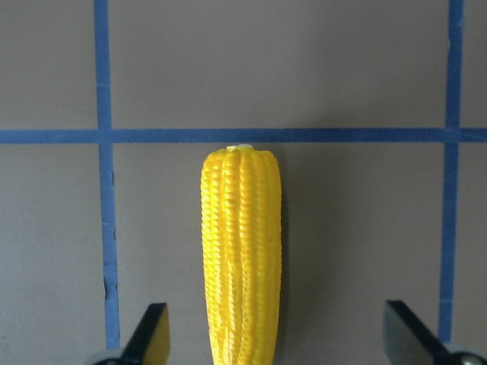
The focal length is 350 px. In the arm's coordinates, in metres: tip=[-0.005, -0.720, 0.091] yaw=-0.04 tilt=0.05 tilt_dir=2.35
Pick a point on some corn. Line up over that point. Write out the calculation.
Corn: pixel (240, 180)
Going straight down, the gripper lands at: (269, 272)
Error right in the picture ≈ -0.017 m
Error up in the picture ≈ 0.056 m
Picture right, in the arm's axes = (cos(yaw), sin(yaw)) = (cos(-0.04), sin(-0.04)) = (0.999, -0.040)
Picture up, in the arm's axes = (-sin(yaw), cos(yaw)) = (0.040, 0.999)
Move = error right × picture right + error up × picture up = -0.017 × (0.999, -0.040) + 0.056 × (0.040, 0.999) = (-0.015, 0.057) m
New position = tip + move = (-0.005, -0.720) + (-0.015, 0.057) = (-0.020, -0.663) m
Distance to move = √((-0.015)² + 0.057²) = 0.059 m
Lined up already (within 0.02 m)? 0.059 ≥ 0.02, so no
